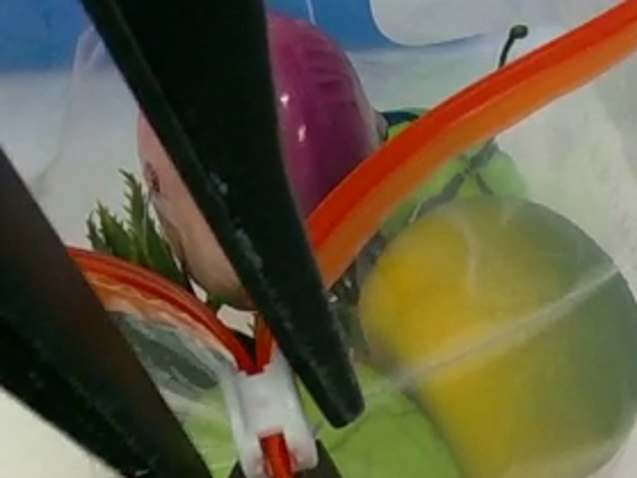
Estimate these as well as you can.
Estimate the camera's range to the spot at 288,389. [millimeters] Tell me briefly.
From the viewpoint of this photo, the spot at 288,389 is 115 millimeters away.
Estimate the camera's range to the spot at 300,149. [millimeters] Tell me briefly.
From the viewpoint of this photo, the spot at 300,149 is 210 millimeters away.
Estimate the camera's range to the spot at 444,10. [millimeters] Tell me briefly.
From the viewpoint of this photo, the spot at 444,10 is 423 millimeters away.
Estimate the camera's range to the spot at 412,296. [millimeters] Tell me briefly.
From the viewpoint of this photo, the spot at 412,296 is 203 millimeters away.
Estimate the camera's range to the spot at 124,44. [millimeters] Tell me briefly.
From the viewpoint of this photo, the spot at 124,44 is 73 millimeters away.
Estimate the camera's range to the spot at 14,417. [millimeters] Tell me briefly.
From the viewpoint of this photo, the spot at 14,417 is 371 millimeters away.
